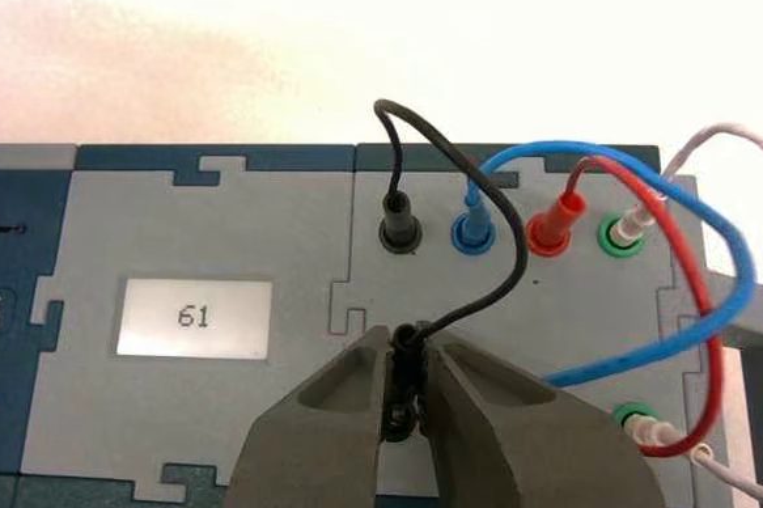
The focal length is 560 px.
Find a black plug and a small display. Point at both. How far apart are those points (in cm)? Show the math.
Black plug: at (401, 227), depth ~ 16.5 cm
Small display: at (189, 317), depth ~ 18.3 cm
Difference across the image ~ 7.5 cm
Depth difference = 18.3 - 16.5 = 1.8 cm
Distance = sqrt(difference across the image**2 + depth difference**2) = sqrt(7.5**2 + 1.8**2) = 7.7 cm
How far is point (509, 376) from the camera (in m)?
0.101
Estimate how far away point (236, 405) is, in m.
0.174
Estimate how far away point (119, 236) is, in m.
0.191
